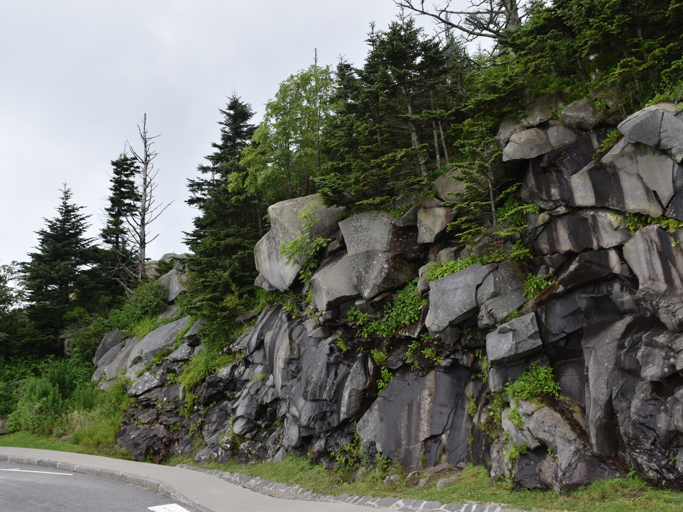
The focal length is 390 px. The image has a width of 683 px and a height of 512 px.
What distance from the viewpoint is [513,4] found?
16.6 meters

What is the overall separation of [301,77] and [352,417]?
48.4 ft

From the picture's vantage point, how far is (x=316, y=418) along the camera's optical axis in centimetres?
1212

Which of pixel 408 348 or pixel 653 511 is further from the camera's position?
pixel 408 348

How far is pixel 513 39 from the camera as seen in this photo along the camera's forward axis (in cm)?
1121

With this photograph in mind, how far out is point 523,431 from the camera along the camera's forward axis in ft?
26.4

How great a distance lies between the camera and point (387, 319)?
11834 mm

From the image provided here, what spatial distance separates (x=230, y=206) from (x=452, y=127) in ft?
39.8

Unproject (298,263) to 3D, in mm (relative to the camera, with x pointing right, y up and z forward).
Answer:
(-1582, -295, 14264)

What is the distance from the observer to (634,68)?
8524 mm

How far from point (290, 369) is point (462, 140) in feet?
31.1

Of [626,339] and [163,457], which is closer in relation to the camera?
[626,339]

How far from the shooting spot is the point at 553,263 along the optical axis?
29.8 feet

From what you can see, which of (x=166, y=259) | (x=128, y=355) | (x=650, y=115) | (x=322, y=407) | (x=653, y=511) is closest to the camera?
(x=653, y=511)

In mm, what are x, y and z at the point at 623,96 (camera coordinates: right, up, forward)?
(6689, 3790, 9030)

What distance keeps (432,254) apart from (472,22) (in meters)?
12.4

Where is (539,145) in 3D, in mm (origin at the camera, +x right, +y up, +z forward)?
(5074, 2834, 9778)

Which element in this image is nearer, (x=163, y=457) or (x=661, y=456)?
(x=661, y=456)

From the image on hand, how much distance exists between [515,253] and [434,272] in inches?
86.8

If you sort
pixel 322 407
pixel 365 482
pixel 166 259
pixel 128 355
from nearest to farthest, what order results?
pixel 365 482 < pixel 322 407 < pixel 128 355 < pixel 166 259

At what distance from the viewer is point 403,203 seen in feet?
42.3

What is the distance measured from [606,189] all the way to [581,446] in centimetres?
538

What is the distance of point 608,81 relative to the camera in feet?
29.4
